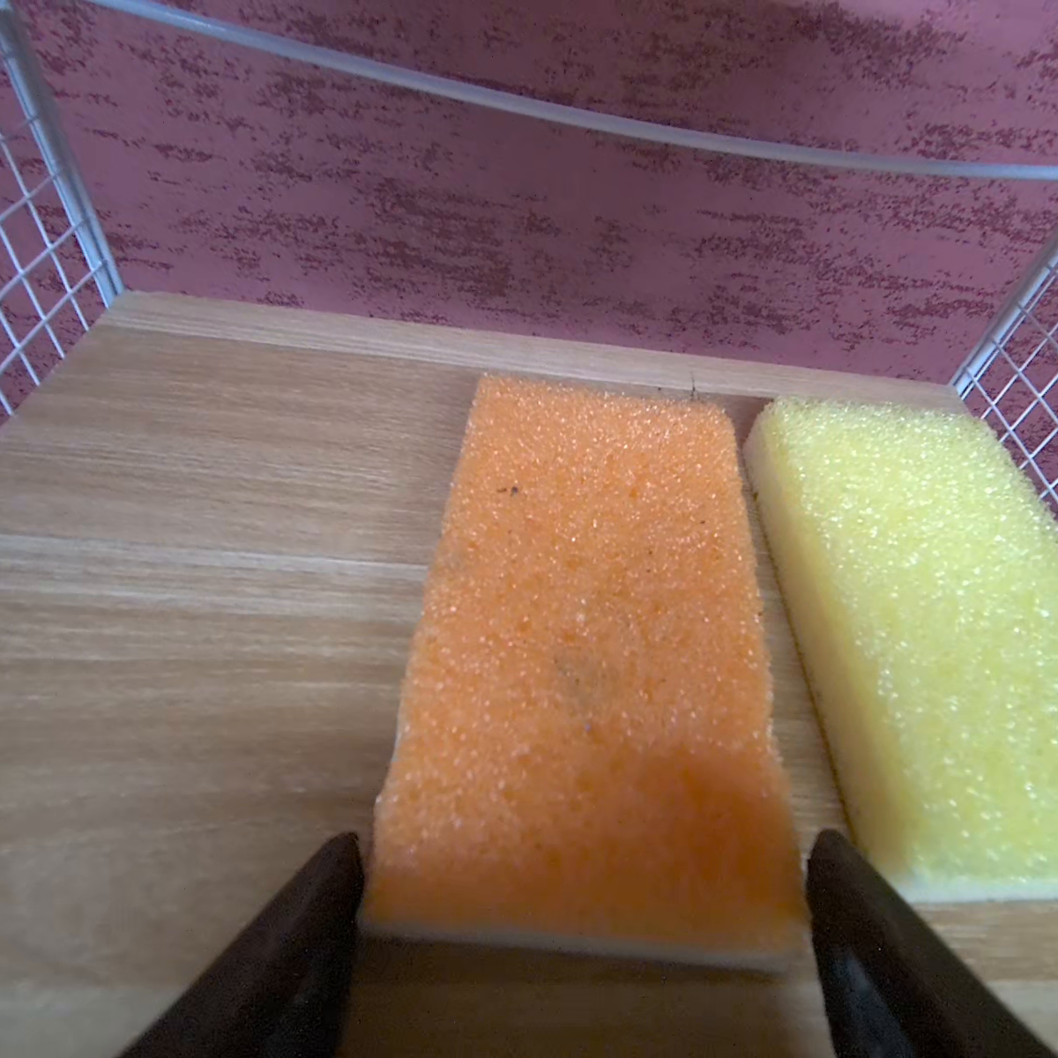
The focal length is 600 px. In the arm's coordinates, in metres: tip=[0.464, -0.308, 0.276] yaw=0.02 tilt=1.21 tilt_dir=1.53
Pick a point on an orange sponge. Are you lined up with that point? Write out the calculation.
Orange sponge: pixel (581, 821)
Spot straight below the gripper: (578, 870)
Error right in the picture ≈ -0.001 m
Error up in the picture ≈ 0.004 m
Picture right, in the arm's axes = (cos(yaw), sin(yaw)) = (cos(0.02), sin(0.02)) = (1.000, 0.020)
Picture up, in the arm's axes = (-sin(yaw), cos(yaw)) = (-0.020, 1.000)
Move = error right × picture right + error up × picture up = -0.001 × (1.000, 0.020) + 0.004 × (-0.020, 1.000) = (-0.001, 0.004) m
New position = tip + move = (0.464, -0.308) + (-0.001, 0.004) = (0.463, -0.304) m
Distance to move = √((-0.001)² + 0.004²) = 0.004 m
Lined up (within 0.02 m)? 0.004 < 0.02, so yes
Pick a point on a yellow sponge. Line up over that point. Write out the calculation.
Yellow sponge: pixel (1033, 773)
Spot straight below the gripper: (578, 870)
Error right in the picture ≈ 0.083 m
Error up in the picture ≈ 0.015 m
Picture right, in the arm's axes = (cos(yaw), sin(yaw)) = (cos(0.02), sin(0.02)) = (1.000, 0.020)
Picture up, in the arm's axes = (-sin(yaw), cos(yaw)) = (-0.020, 1.000)
Move = error right × picture right + error up × picture up = 0.083 × (1.000, 0.020) + 0.015 × (-0.020, 1.000) = (0.083, 0.017) m
New position = tip + move = (0.464, -0.308) + (0.083, 0.017) = (0.547, -0.291) m
Distance to move = √(0.083² + 0.017²) = 0.085 m
Lined up before the move (within 0.02 m)? 0.085 ≥ 0.02, so no
